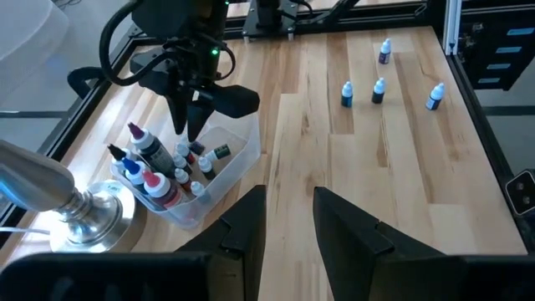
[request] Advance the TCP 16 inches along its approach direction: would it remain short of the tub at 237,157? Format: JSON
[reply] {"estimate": false}
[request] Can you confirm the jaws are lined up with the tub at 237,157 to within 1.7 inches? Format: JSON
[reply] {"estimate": false}
